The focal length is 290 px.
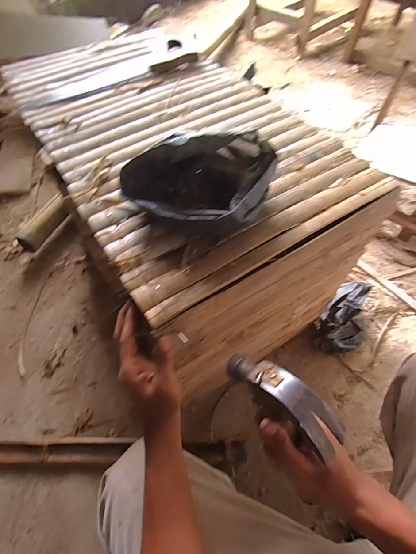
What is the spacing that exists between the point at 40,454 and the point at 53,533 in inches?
5.78

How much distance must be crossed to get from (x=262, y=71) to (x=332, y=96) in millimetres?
404

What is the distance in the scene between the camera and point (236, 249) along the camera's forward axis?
372 mm

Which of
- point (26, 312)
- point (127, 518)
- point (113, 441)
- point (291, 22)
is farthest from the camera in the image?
point (291, 22)

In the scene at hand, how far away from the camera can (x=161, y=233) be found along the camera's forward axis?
15.10 inches

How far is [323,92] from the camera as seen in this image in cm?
157.2

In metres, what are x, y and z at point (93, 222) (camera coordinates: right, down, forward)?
(-0.157, -0.075, 0.403)

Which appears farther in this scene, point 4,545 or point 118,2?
point 118,2

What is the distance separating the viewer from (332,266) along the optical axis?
1.650 feet

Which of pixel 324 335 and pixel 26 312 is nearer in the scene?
pixel 324 335

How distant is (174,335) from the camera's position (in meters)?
0.333

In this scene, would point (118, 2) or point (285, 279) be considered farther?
point (118, 2)

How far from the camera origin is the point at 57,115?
1.808 ft

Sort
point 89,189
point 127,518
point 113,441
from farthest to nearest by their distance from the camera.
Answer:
1. point 113,441
2. point 89,189
3. point 127,518

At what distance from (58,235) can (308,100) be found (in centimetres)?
144.2

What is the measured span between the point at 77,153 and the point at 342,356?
74.4 cm

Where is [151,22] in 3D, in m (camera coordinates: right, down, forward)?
(-0.386, -1.744, 2.005)

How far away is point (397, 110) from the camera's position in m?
1.453

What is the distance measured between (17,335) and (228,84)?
81.5cm

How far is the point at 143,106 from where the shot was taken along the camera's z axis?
0.550m

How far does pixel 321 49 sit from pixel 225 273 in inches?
80.53

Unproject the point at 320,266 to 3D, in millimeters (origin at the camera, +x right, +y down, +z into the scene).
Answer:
(181, -17, 472)

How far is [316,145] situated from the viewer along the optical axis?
47.1 centimetres
